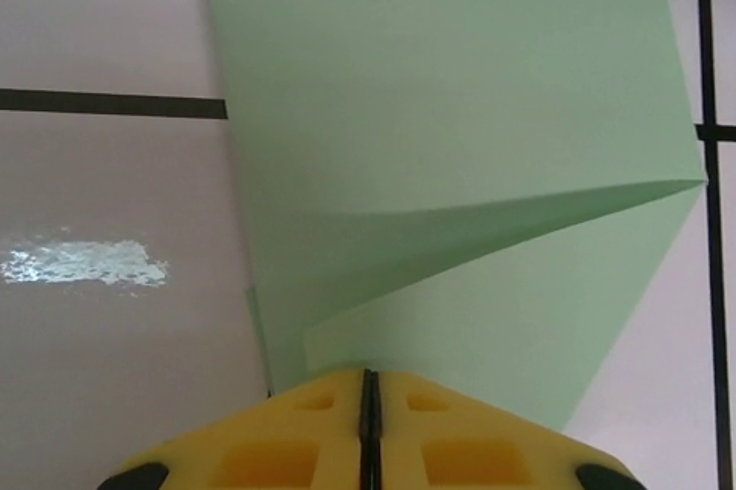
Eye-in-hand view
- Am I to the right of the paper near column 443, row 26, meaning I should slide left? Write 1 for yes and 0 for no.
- 0
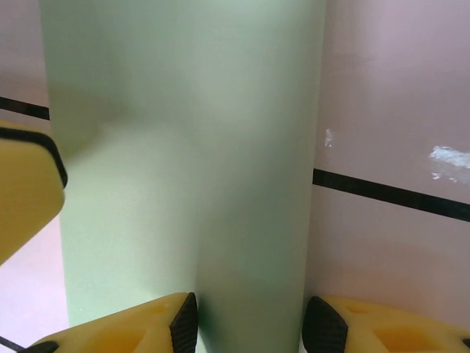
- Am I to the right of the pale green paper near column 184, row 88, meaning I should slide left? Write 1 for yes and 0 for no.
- 1
